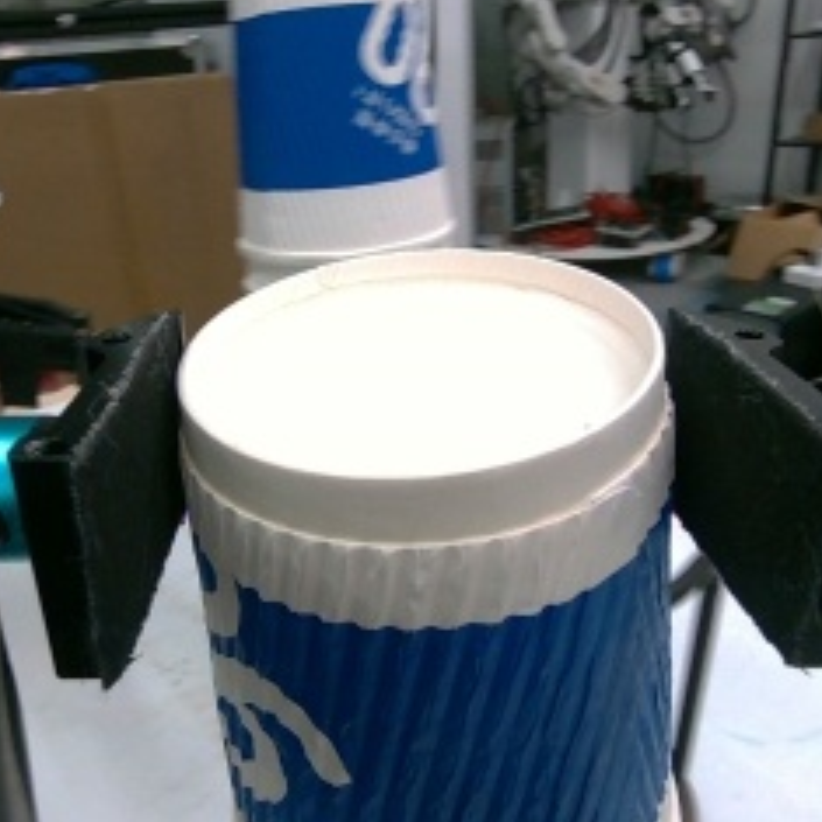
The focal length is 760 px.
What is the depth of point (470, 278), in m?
0.12
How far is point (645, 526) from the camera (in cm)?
8.3
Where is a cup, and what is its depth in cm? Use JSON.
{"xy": [421, 393], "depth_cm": 8.7}
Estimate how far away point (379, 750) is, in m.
0.08
